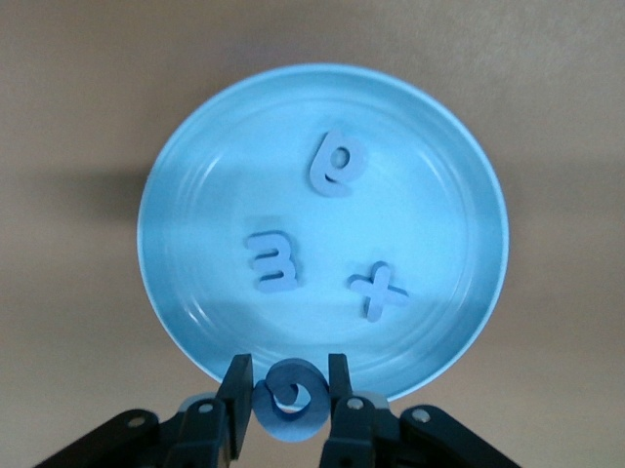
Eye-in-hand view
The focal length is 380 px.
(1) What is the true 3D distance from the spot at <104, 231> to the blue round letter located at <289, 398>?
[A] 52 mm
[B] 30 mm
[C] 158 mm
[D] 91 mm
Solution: [C]
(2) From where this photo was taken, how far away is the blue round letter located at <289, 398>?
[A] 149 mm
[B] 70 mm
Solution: [A]
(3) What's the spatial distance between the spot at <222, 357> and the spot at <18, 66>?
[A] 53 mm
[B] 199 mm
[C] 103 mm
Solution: [B]
